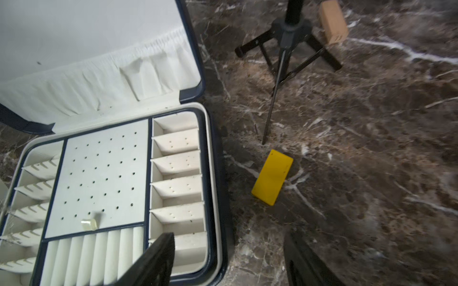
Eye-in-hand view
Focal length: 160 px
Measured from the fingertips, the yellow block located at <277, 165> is 0.122 m away.
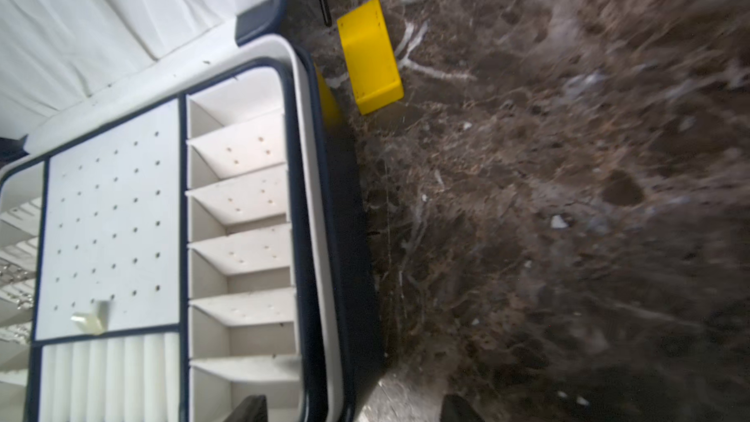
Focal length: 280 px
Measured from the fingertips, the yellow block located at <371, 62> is 0.172 m away.
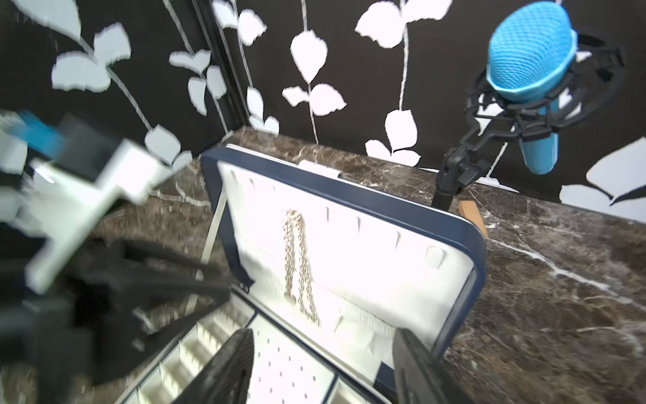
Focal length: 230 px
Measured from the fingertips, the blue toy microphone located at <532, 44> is 0.214 m away.
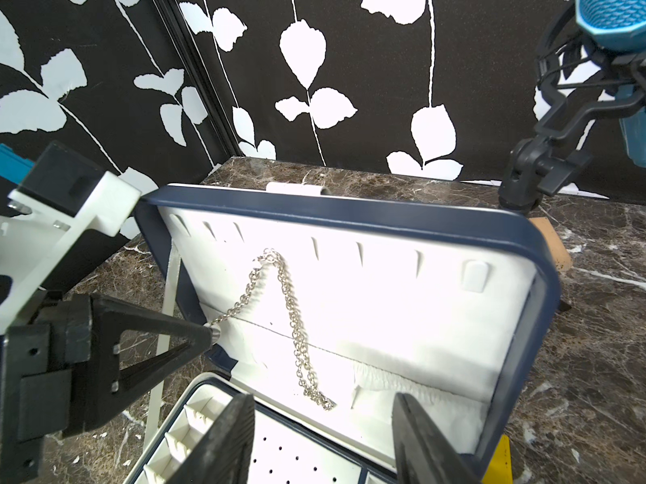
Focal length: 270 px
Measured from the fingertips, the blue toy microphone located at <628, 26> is 0.208 m away.
